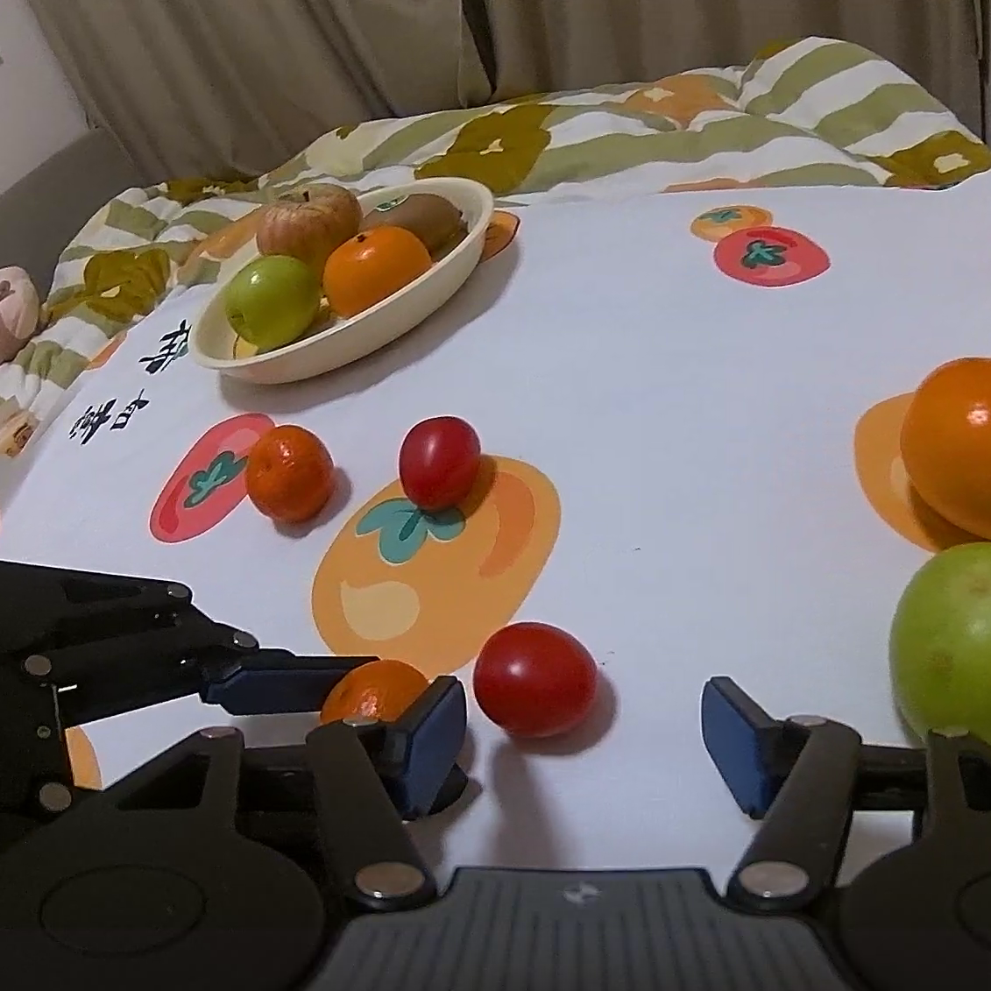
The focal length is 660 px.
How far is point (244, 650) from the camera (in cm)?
16.0
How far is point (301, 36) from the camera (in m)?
1.025
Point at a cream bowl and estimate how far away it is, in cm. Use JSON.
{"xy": [428, 300], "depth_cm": 30.1}
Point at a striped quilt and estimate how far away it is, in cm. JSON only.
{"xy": [655, 120], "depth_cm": 83.3}
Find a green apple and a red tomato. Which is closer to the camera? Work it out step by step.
Green apple: pixel (987, 643), depth ≈ 12.1 cm
Red tomato: pixel (534, 678), depth ≈ 16.4 cm
Comparison: 12.1 < 16.4
Answer: green apple
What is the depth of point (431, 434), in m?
0.231
